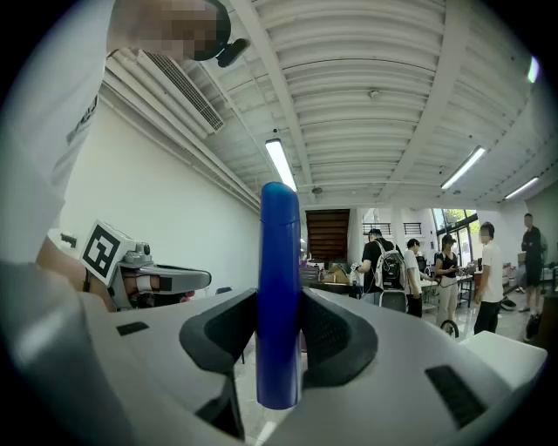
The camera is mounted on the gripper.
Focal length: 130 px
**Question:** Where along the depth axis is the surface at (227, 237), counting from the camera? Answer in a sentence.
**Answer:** The surface at (227, 237) is at a depth of 264cm.

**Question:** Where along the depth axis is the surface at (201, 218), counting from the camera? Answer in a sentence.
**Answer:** The surface at (201, 218) is at a depth of 203cm.

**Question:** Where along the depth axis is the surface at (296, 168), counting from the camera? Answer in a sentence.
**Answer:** The surface at (296, 168) is at a depth of 227cm.

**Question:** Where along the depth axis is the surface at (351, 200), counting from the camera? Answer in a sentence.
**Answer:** The surface at (351, 200) is at a depth of 289cm.

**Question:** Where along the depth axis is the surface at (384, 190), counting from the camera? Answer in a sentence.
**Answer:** The surface at (384, 190) is at a depth of 237cm.

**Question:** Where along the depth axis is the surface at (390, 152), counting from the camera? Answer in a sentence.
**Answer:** The surface at (390, 152) is at a depth of 155cm.

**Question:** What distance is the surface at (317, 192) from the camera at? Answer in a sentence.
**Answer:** The image puts the surface at (317, 192) at a depth of 229cm.

